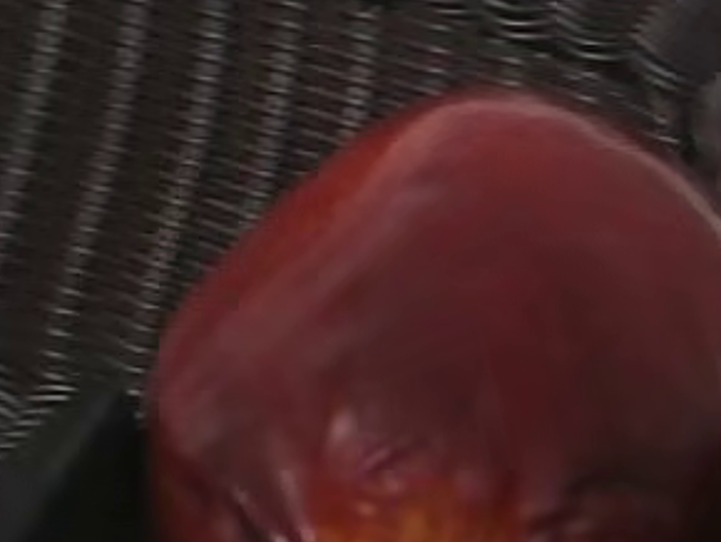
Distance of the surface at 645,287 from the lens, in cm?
10.4 cm
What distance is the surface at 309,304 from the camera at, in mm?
104 mm
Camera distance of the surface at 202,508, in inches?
4.0 in
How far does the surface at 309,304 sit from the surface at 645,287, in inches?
1.1 in
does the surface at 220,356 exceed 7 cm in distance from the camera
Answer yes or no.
yes
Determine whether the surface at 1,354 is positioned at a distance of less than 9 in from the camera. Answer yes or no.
no
